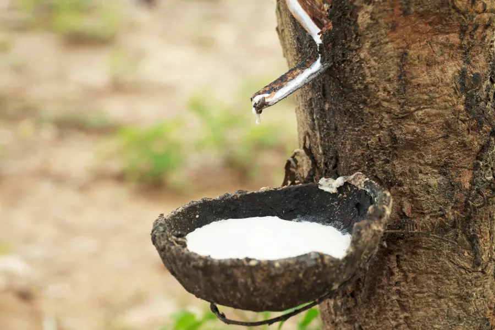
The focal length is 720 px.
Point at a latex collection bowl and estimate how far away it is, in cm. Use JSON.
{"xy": [285, 273], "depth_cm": 35.1}
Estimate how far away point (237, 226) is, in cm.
42.6
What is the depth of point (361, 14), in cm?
40.8
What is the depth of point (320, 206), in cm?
44.2
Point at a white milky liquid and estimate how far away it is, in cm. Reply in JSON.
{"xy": [267, 240], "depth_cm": 40.7}
